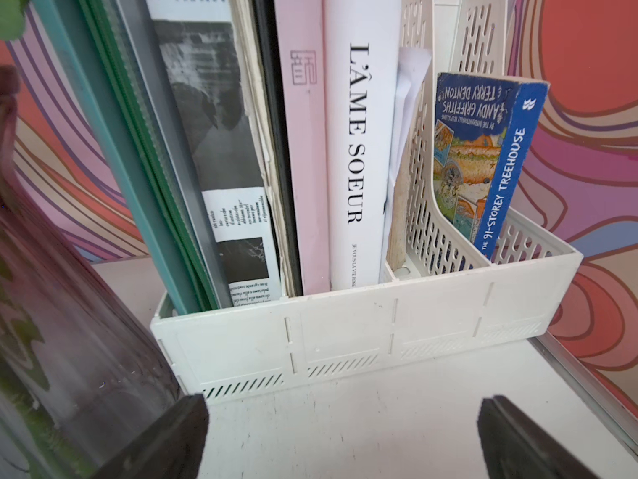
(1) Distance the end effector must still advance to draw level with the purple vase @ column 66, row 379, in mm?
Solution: 40 millimetres
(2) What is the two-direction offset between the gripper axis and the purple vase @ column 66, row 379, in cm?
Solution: left by 14.9 centimetres, down by 3.4 centimetres
